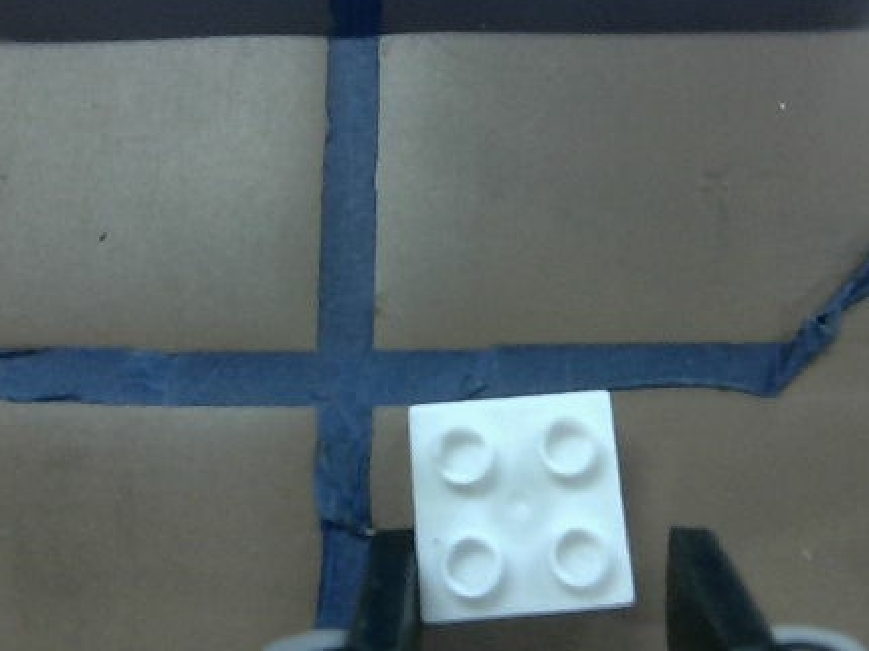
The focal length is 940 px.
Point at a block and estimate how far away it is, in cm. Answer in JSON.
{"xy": [520, 514], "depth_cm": 14.6}
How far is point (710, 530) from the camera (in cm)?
15.8
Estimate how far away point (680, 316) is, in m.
0.17
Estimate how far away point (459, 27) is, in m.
0.18
